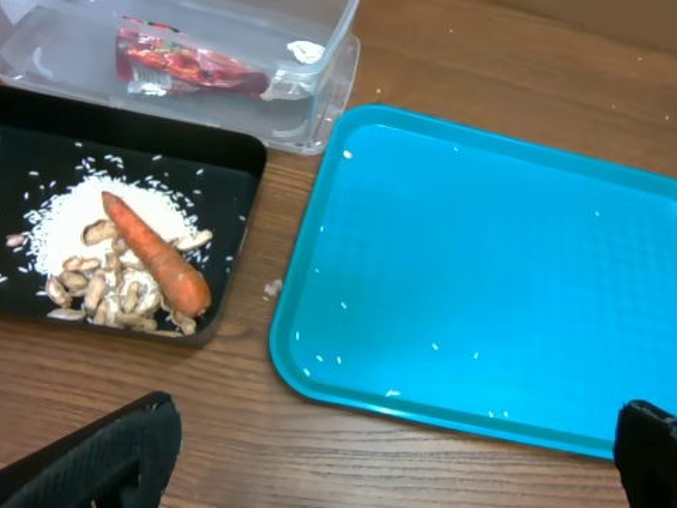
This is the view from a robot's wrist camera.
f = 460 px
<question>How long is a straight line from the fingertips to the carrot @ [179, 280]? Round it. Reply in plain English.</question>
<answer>The distance from the fingertips to the carrot @ [179, 280] is 0.28m.</answer>
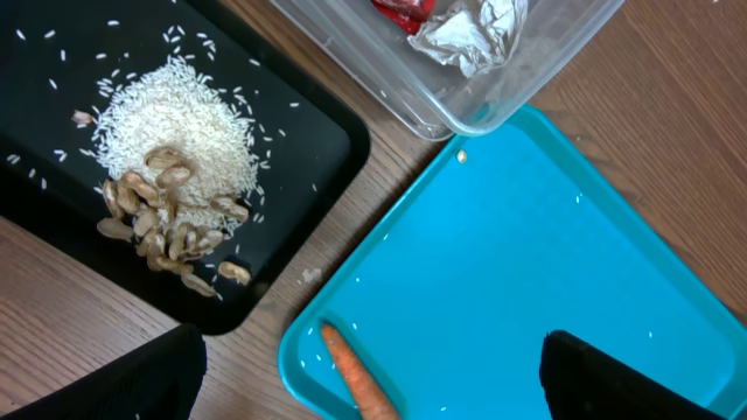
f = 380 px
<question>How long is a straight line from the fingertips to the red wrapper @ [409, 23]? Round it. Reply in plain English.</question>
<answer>The distance from the fingertips to the red wrapper @ [409, 23] is 0.25m.</answer>
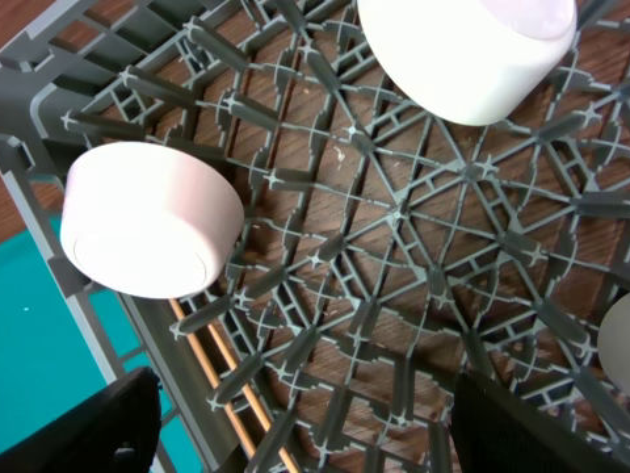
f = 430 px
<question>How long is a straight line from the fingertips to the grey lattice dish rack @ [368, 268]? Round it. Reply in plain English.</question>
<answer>The distance from the fingertips to the grey lattice dish rack @ [368, 268] is 0.23m.</answer>
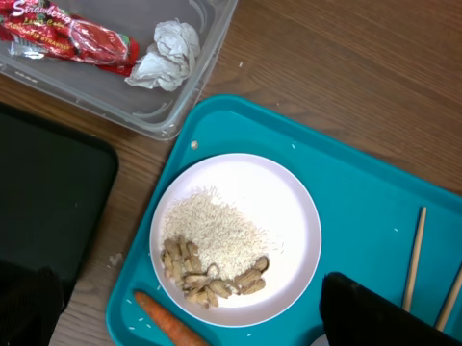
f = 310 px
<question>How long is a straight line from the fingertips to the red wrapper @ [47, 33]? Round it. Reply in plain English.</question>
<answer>The distance from the fingertips to the red wrapper @ [47, 33] is 0.31m.</answer>
